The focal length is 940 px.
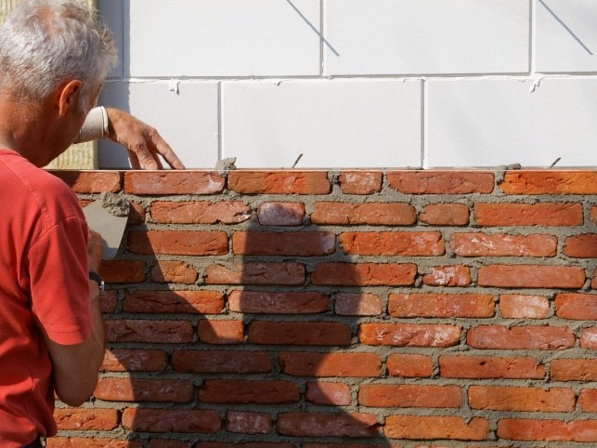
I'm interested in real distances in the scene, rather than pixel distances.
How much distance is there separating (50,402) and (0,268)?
1.16 ft

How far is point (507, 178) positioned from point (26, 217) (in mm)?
1533

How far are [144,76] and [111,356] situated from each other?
880mm

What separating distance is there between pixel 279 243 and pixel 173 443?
67cm

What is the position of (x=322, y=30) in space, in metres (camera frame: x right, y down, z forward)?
(0.08, -0.60, 2.93)

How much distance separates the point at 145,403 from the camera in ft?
9.15

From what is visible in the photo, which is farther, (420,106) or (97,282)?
(420,106)

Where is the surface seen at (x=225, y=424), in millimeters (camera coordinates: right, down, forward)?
(-216, 585, 2789)

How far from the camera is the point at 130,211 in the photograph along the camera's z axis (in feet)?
8.88

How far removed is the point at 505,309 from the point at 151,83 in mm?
1265

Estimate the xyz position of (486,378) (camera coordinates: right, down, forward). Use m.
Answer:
(0.53, 0.43, 2.77)

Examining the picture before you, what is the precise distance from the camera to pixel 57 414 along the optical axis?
9.14 ft

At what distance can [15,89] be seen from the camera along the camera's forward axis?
1779mm

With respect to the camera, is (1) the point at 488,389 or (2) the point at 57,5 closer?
(2) the point at 57,5

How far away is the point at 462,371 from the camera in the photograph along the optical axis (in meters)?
2.77

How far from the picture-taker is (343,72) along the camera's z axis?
294 cm

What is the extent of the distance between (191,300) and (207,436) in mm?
402

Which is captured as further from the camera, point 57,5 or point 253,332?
point 253,332

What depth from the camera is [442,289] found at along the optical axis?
2757 mm

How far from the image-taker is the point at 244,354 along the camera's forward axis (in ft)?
9.09

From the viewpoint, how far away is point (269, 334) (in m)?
2.76
